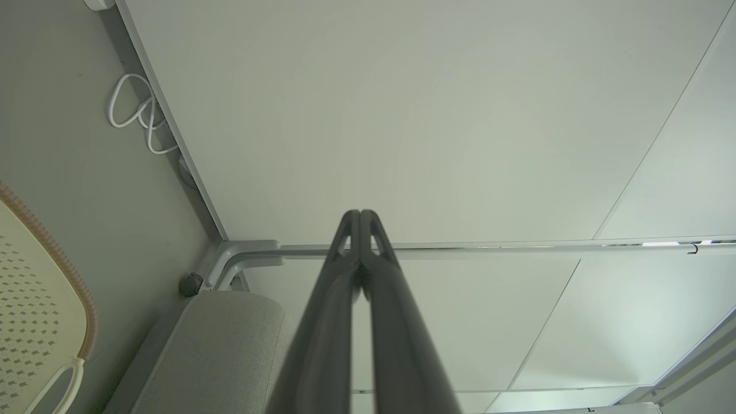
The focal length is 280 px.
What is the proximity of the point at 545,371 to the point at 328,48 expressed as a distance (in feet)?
5.372

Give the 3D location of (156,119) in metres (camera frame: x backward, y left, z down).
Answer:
(-0.673, 0.524, -0.192)

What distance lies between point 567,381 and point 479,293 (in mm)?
893

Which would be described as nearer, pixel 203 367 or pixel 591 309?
pixel 203 367

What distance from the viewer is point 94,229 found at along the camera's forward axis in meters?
0.523

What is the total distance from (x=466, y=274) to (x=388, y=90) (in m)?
0.664

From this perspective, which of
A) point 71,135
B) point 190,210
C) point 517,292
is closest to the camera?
point 71,135

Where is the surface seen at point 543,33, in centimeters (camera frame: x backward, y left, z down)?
(-54.9, -35.1, -33.0)

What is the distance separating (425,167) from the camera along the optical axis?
724 millimetres

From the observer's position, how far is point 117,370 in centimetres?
53.8

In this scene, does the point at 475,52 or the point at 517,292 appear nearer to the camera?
the point at 475,52

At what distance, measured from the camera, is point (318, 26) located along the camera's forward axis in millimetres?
536

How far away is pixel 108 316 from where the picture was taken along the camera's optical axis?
53.5 centimetres

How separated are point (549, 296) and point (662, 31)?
2.819 feet

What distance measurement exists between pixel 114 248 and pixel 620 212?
4.319 ft

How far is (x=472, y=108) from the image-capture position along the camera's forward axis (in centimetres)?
63.6

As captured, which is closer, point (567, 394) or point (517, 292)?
point (517, 292)

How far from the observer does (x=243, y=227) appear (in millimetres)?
831

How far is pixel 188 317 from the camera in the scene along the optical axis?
63.7cm

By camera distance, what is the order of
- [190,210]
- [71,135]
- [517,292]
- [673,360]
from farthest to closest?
[673,360]
[517,292]
[190,210]
[71,135]

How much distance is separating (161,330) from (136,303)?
0.093 m

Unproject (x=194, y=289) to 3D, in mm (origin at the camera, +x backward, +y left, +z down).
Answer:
(-774, 489, 258)

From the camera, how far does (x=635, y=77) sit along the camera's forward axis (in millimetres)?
598
